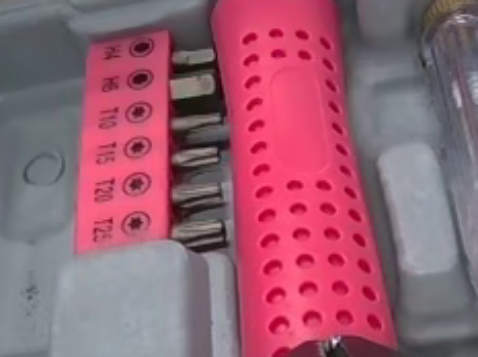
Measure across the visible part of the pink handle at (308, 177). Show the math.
True size ≈ 2.0 cm
Edges: (234, 187), (358, 171)
Size in the image = √((358 − 234)² + (187 − 171)²) = 125 px
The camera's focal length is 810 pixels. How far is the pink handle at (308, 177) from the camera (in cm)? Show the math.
Distance from the camera = focal length × true size / size in the image = 810 × 2.0 / 125 = 13.0 cm
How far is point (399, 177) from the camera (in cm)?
13.1
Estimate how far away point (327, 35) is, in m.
0.140
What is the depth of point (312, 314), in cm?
11.4
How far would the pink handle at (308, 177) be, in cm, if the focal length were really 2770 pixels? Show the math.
Distance from the camera = focal length × true size / size in the image = 2770 × 2.0 / 125 = 44.3 cm
